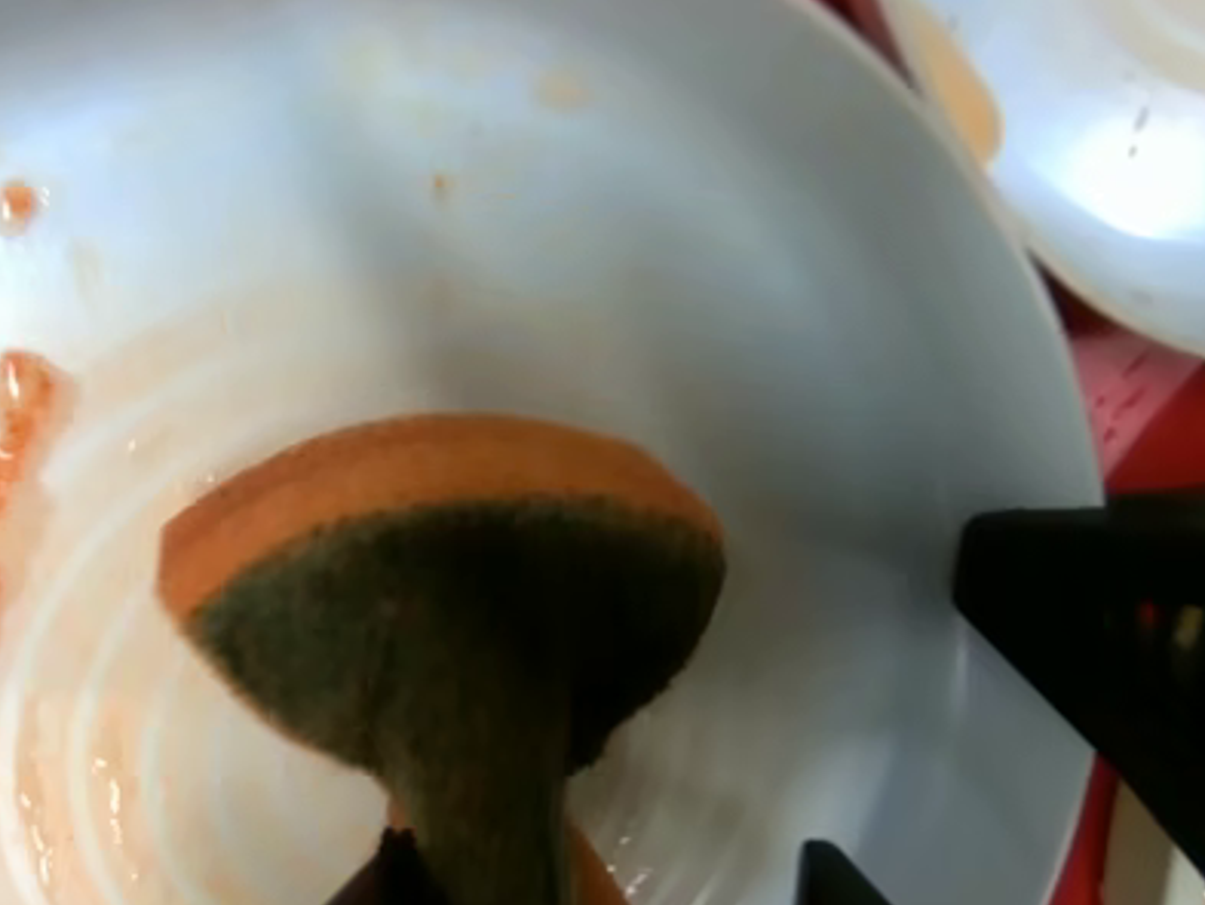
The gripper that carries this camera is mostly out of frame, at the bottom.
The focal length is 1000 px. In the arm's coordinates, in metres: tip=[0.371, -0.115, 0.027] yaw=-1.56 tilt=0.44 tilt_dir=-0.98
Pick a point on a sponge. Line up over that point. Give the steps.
Sponge: pixel (449, 605)
Spot straight below the gripper: (600, 893)
Error right in the picture ≈ -0.011 m
Error up in the picture ≈ 0.026 m
Picture right, in the arm's axes = (cos(yaw), sin(yaw)) = (cos(-1.56), sin(-1.56)) = (0.011, -1.000)
Picture up, in the arm's axes = (-sin(yaw), cos(yaw)) = (1.000, 0.011)
Move = error right × picture right + error up × picture up = -0.011 × (0.011, -1.000) + 0.026 × (1.000, 0.011) = (0.026, 0.011) m
Target = tip + move = (0.371, -0.115) + (0.026, 0.011) = (0.397, -0.104) m
Length of the move = √(0.026² + 0.011²) = 0.028 m
Lined up before moving (within 0.02 m)? 0.028 ≥ 0.02, so no
